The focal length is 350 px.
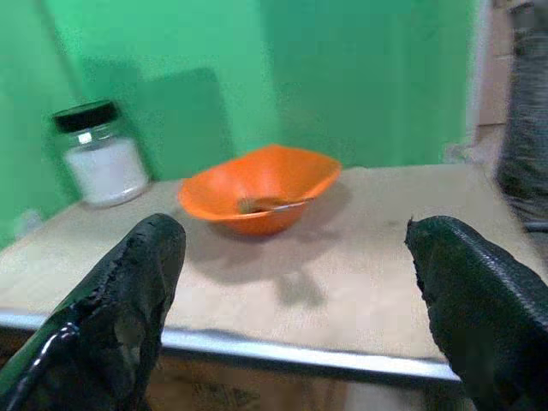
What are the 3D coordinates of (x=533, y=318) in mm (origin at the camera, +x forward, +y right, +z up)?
(59, 44, -20)

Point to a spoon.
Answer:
(266, 203)

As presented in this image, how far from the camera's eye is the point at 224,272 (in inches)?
13.78

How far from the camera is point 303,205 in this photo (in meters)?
0.343

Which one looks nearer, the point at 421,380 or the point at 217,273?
the point at 421,380

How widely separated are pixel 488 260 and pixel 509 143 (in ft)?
2.733

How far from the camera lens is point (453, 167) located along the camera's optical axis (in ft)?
1.489

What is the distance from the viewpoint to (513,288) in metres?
0.064

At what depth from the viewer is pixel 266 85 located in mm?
483

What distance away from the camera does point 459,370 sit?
0.077 meters

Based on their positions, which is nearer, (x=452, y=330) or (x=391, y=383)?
(x=452, y=330)

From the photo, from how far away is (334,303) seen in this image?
0.939 ft

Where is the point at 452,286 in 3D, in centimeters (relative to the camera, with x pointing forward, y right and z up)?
(7.8, 4.0, -1.9)

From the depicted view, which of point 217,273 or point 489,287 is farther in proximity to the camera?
point 217,273

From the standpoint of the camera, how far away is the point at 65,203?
0.568 m

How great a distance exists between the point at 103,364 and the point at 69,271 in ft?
1.330

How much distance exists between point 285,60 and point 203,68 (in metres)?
0.124

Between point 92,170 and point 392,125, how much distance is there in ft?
1.456
